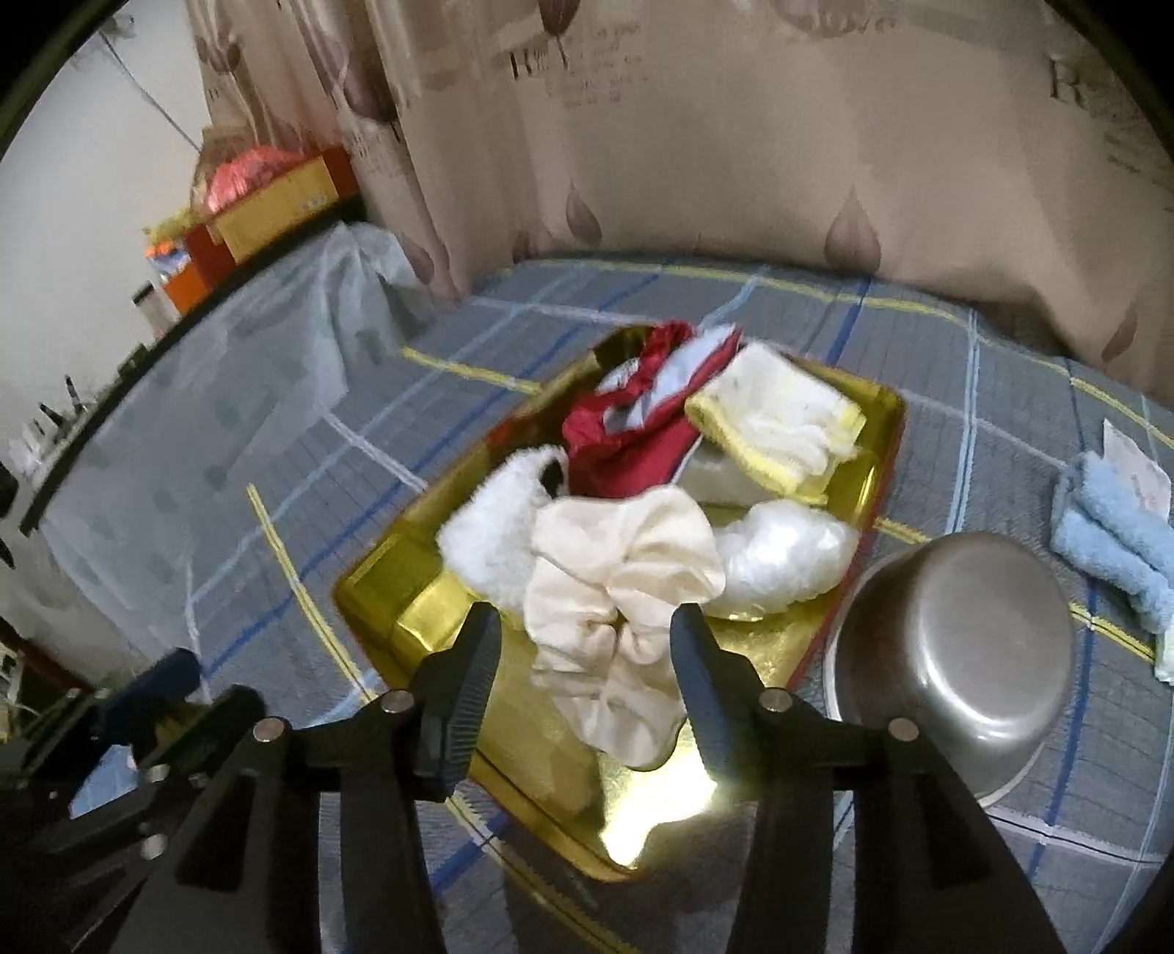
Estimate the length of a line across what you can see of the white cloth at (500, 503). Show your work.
True span: about 6.3 cm
Opposite edges: (473, 591), (517, 452)
Apparent span = sqrt((517 - 473)^2 + (591 - 452)^2) = 146 px
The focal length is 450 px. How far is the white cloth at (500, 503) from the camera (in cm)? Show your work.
Distance = focal length * true span / apparent span = 450 * 6.3 / 146 = 19.4 cm
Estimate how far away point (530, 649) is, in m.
0.19
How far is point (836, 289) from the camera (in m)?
0.32
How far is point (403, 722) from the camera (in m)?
0.07
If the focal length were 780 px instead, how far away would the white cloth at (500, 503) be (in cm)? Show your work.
Distance = focal length * true span / apparent span = 780 * 6.3 / 146 = 33.7 cm
